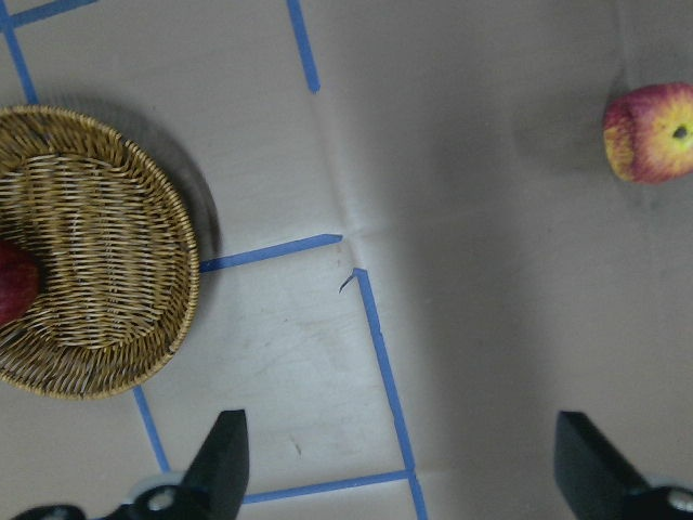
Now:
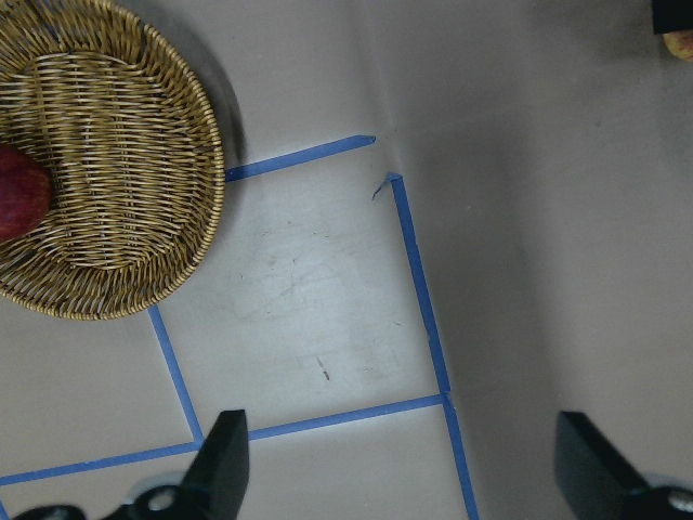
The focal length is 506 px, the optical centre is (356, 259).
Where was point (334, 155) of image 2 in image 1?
[304, 251]
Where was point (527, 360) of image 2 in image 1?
[486, 440]
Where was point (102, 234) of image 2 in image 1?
[87, 317]
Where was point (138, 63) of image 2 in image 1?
[121, 166]
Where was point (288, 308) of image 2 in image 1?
[261, 387]
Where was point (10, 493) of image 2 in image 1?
out of view
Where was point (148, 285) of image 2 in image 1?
[129, 367]
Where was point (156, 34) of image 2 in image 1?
[136, 148]
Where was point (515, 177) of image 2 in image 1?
[473, 275]
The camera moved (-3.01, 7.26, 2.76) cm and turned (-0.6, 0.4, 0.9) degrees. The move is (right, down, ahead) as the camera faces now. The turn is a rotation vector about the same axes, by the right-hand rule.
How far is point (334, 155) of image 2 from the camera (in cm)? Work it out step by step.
Match in image 1: (304, 251)
Lens distortion: small
With the camera's turn undone = (304, 251) rotated by (0.6, -0.4, -0.9) degrees = (300, 247)
Disparity in y = 247 - 155 = 92 px
Pixels from centre = 247 - 259 = -12 px
Depth = (focal length * move down - pixels from centre * move ahead) / disparity = (506 * 7.26 - (-12) * 2.76) / 92 = (3673.56 - (-33.12)) / 92 = 3706.68 / 92 = 40.3 cm
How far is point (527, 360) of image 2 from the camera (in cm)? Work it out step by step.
Match in image 1: (486, 440)
Lens distortion: small
With the camera's turn undone = (486, 440) rotated by (0.6, -0.4, -0.9) degrees = (485, 432)
Disparity in y = 432 - 360 = 72 px
Pixels from centre = 432 - 259 = 173 px
Depth = (focal length * move down - pixels from centre * move ahead) / disparity = (506 * 7.26 - 173 * 2.76) / 72 = (3673.56 - 477.48) / 72 = 3196.08 / 72 = 44.4 cm
